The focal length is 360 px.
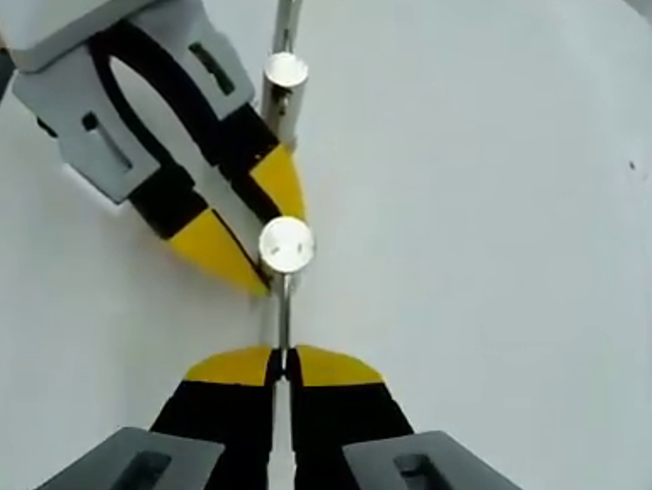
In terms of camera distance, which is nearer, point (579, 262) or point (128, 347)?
point (128, 347)

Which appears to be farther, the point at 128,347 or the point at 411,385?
the point at 411,385

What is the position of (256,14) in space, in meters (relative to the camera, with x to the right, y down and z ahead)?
(-0.047, -0.167, 0.221)

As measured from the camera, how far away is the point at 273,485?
15.6cm

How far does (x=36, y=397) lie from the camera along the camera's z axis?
136 mm

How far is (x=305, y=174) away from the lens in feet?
0.65

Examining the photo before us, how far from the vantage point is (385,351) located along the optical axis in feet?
0.61

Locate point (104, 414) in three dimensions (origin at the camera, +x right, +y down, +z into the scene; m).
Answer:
(-0.107, 0.092, 0.145)

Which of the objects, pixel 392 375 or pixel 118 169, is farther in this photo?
pixel 392 375

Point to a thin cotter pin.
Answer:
[281,319]

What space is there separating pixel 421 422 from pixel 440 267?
3.50 inches

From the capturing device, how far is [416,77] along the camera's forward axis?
0.772 ft

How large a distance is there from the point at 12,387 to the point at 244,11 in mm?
295

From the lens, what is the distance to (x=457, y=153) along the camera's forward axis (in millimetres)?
225

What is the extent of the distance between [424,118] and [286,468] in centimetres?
22.6

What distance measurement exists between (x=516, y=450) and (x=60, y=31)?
312 mm

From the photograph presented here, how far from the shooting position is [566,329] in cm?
21.5

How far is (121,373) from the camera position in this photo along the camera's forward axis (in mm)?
152

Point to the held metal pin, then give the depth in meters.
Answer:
(288, 245), 0.119 meters
